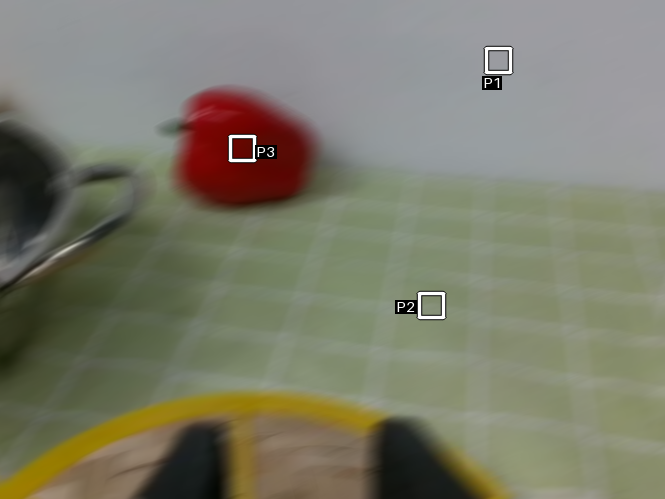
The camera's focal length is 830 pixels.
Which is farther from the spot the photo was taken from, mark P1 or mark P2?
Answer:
mark P1
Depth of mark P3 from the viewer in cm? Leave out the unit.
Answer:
50.7
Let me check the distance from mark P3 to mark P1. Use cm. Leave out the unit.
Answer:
16.6
